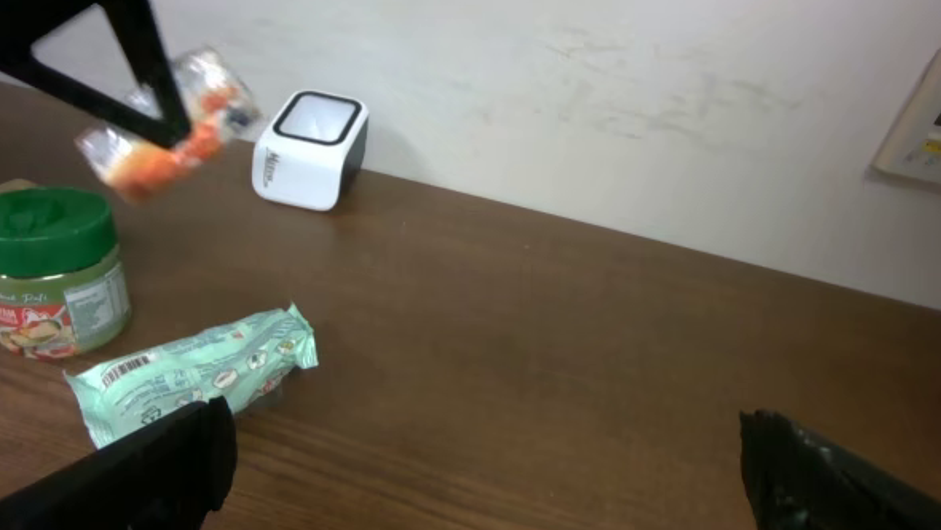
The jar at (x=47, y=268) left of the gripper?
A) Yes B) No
A
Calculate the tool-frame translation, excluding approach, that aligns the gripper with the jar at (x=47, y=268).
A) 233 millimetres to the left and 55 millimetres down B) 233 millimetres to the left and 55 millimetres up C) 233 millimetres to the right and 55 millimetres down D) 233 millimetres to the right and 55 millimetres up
A
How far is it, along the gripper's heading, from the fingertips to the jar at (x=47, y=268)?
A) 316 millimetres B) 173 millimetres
B
